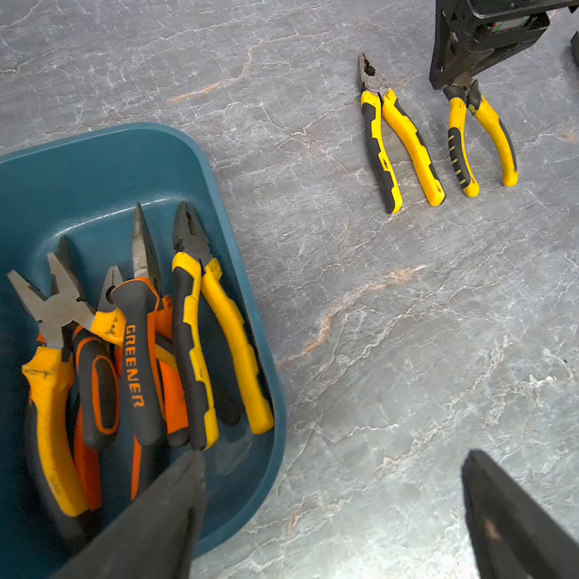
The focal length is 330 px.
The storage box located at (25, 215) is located 28 cm from the end effector's fingertips.
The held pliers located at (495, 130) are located 30 cm from the end effector's fingertips.
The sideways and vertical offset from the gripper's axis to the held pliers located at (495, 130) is 15 cm to the right and 7 cm up.
